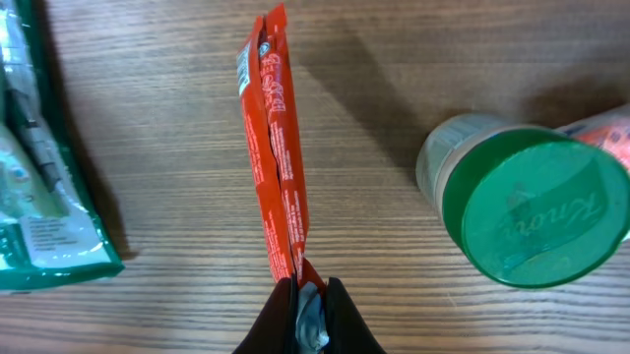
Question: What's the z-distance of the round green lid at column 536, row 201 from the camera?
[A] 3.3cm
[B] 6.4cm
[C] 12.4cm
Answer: [C]

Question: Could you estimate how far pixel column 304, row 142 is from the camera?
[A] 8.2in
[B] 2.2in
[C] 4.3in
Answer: [A]

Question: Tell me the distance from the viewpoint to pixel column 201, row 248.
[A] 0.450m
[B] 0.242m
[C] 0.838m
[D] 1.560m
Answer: [B]

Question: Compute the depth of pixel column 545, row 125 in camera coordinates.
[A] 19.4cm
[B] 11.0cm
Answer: [A]

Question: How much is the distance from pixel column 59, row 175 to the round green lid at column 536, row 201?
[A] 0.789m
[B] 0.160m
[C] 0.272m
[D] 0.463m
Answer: [C]

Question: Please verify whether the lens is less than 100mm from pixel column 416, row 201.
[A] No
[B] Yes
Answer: [A]

